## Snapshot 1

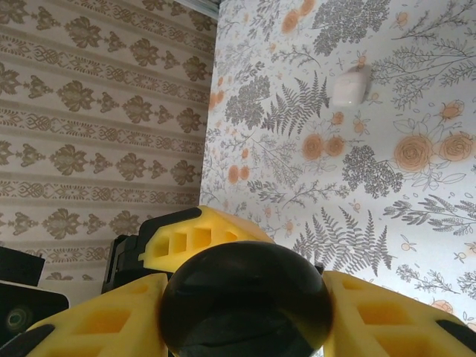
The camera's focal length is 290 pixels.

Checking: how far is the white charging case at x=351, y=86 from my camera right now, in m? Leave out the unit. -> 0.373
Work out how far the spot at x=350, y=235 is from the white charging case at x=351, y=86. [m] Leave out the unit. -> 0.193
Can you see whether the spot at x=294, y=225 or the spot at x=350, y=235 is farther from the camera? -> spot at x=294, y=225
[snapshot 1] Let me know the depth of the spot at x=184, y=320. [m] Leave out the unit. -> 0.073
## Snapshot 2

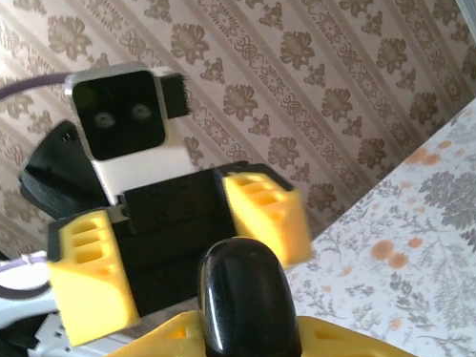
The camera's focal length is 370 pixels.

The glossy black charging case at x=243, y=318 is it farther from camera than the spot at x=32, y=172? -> no
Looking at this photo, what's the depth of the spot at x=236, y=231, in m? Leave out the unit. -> 0.190
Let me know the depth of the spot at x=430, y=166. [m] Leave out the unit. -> 0.659
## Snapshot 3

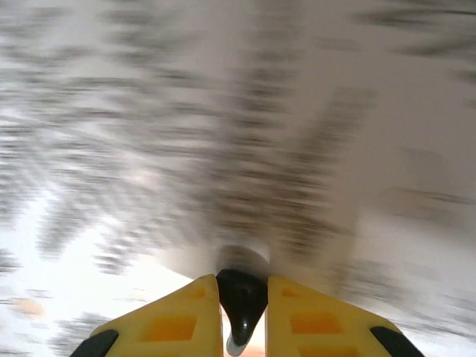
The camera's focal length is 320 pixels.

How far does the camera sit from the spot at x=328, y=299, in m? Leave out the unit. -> 0.075
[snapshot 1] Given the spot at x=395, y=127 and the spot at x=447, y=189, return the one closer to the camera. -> spot at x=447, y=189
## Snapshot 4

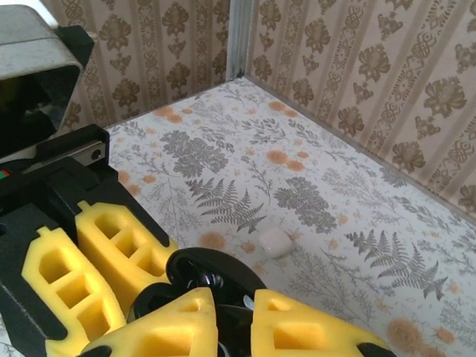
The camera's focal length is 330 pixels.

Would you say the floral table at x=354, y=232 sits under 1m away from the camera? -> yes
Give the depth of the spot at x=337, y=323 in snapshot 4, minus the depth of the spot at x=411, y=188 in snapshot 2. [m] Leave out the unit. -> -0.583
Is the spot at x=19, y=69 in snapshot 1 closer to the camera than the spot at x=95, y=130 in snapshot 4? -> no
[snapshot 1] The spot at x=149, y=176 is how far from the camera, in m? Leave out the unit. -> 0.736
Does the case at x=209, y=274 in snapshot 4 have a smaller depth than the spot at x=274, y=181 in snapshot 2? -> yes
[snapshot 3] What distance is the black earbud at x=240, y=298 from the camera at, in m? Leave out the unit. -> 0.090
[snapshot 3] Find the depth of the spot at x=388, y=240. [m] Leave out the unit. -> 0.080
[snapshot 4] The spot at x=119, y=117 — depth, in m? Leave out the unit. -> 0.782
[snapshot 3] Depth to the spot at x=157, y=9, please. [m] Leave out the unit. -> 0.064
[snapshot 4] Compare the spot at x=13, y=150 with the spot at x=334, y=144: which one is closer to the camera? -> spot at x=13, y=150
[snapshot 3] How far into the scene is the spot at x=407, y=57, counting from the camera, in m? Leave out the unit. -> 0.060
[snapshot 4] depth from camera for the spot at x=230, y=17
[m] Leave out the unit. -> 0.824
